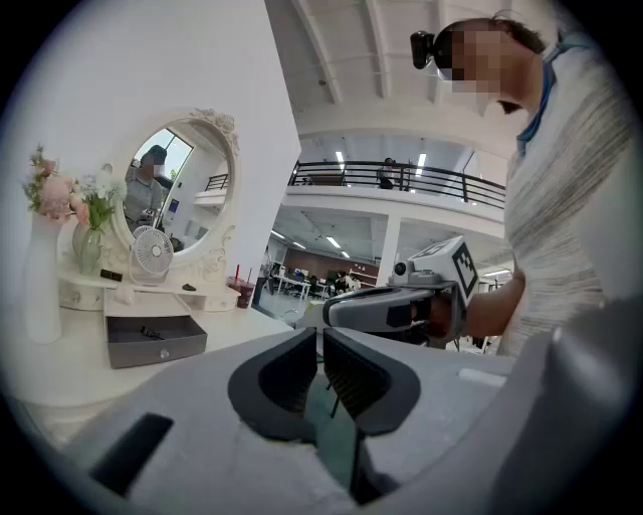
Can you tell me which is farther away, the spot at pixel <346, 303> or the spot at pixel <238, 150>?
The spot at pixel <238, 150>.
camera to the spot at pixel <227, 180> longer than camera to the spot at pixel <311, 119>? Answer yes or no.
No.
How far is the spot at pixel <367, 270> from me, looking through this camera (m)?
5.1 meters.
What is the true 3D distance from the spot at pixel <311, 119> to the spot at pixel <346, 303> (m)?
5.2 meters.
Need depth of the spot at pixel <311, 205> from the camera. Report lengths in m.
3.0 meters.
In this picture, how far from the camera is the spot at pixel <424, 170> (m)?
2.9 meters.
